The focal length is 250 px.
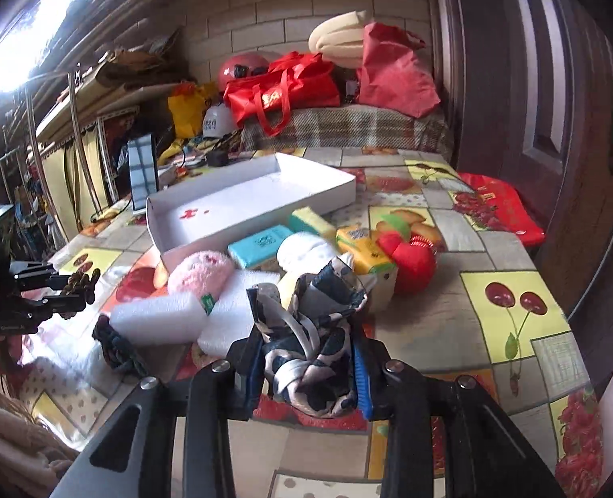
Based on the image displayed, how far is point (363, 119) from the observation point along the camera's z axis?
2.313 feet

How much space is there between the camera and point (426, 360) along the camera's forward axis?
16.6 centimetres

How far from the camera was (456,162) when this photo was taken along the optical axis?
2.258 feet

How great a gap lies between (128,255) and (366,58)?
2.659ft

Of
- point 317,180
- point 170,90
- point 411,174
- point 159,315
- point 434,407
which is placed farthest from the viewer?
point 170,90

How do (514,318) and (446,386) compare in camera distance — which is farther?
(514,318)

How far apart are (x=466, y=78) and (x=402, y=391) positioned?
0.870 m

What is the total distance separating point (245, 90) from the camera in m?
0.743

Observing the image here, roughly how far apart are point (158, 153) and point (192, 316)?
3.633 feet

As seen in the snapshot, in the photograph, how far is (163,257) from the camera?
0.241m

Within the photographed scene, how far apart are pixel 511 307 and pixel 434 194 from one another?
10.82 inches

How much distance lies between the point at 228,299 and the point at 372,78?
2.507 ft

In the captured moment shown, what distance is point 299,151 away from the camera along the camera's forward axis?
674 mm

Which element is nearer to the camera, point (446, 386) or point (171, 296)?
point (446, 386)

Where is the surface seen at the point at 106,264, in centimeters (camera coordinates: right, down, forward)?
(-32.2, 2.3, 30.3)

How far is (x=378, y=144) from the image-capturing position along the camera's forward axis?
28.57 inches

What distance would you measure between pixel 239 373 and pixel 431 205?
395 millimetres

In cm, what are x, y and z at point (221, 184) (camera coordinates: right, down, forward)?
(-18.0, -13.7, 49.5)

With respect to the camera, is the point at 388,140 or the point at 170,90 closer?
the point at 388,140

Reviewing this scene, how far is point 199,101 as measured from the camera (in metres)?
0.885

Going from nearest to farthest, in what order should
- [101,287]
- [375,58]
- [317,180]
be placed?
[101,287] → [317,180] → [375,58]

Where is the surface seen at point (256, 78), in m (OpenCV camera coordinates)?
(-0.179, -0.606, 0.718)

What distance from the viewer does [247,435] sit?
0.130 meters
